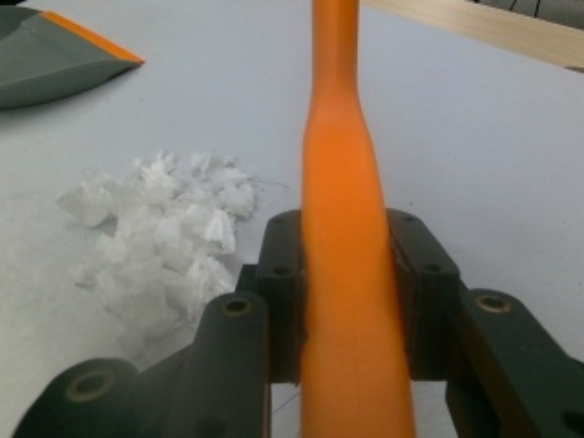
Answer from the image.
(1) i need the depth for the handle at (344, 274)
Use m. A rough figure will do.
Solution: Maybe 0.08 meters.
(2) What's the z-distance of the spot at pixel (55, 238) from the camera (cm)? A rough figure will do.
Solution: Its depth is about 24 centimeters.
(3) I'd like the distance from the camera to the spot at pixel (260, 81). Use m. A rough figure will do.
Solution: Around 0.32 meters.
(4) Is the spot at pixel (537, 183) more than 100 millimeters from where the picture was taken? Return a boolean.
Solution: True
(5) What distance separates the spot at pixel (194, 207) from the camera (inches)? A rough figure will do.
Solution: I'd say 9 inches.
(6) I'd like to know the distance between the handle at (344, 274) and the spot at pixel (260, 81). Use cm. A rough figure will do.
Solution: Estimated: 27 centimeters.
